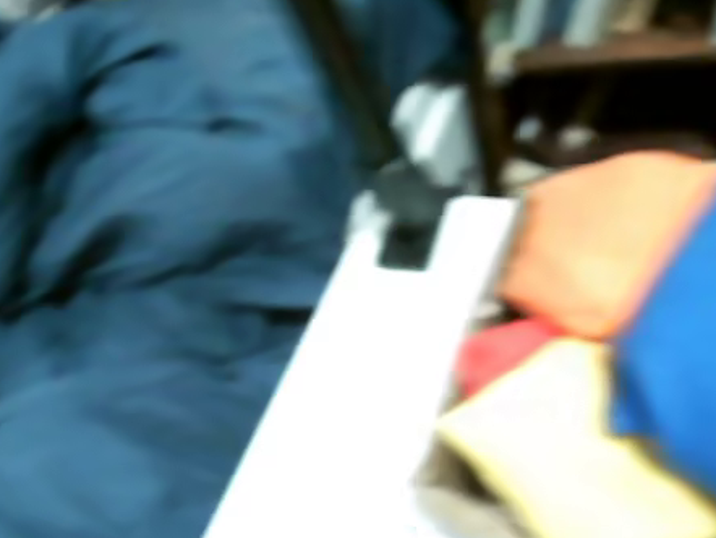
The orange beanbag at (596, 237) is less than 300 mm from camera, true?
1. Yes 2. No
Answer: 1
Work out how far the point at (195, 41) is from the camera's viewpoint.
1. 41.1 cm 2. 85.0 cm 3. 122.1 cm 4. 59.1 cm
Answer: 4
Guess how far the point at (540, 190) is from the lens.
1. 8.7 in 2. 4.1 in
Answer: 1
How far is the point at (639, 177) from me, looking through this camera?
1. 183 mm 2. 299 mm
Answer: 1
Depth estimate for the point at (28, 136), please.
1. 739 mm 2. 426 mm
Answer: 2
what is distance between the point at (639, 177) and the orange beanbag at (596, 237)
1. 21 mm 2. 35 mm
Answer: 1
